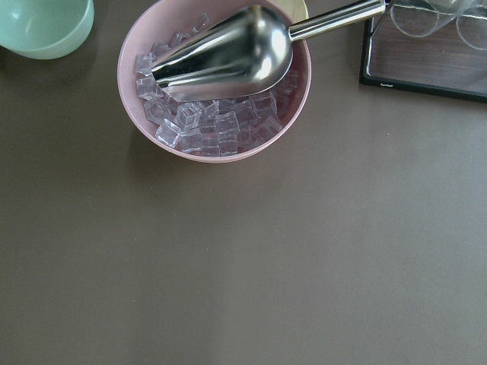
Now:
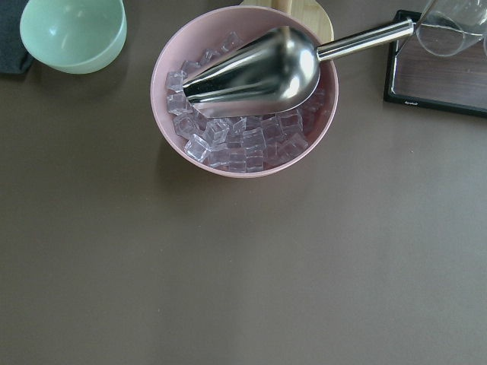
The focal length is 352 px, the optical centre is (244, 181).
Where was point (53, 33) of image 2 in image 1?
[16, 16]
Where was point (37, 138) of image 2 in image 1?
[2, 127]
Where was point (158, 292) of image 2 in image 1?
[133, 282]
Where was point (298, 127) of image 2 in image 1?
[272, 110]
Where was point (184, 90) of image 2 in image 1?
[153, 73]
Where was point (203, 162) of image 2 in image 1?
[175, 147]
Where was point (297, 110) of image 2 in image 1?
[270, 92]
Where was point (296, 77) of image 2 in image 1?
[268, 58]
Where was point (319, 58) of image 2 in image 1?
[291, 37]
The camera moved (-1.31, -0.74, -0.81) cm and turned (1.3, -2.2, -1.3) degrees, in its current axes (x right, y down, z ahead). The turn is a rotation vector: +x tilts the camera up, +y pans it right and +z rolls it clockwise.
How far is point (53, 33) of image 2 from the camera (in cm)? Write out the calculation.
In image 1: (16, 16)
Lens distortion: small
Corrected for the turn = (16, 16) rotated by (-1.3, 2.2, 1.3) degrees = (40, 25)
Disparity in x = 40 − 53 = -13 px
Pixels from centre = 40 − 244 = -204 px
Depth = (focal length × move right − pixels from centre × move ahead) ÷ disparity = (352 × (-1.31) − (-204) × (-0.81)) ÷ (-13) = (-461.12 − 165.24) ÷ (-13) = -626.36 ÷ (-13) = 48.2 cm
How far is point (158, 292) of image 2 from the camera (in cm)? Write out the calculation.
In image 1: (133, 282)
Lens distortion: small
Corrected for the turn = (133, 282) rotated by (-1.3, 2.2, 1.3) degrees = (145, 287)
Disparity in x = 145 − 158 = -13 px
Pixels from centre = 145 − 244 = -99 px
Depth = (focal length × move right − pixels from centre × move ahead) ÷ disparity = (352 × (-1.31) − (-99) × (-0.81)) ÷ (-13) = (-461.12 − 80.19) ÷ (-13) = -541.31 ÷ (-13) = 41.6 cm
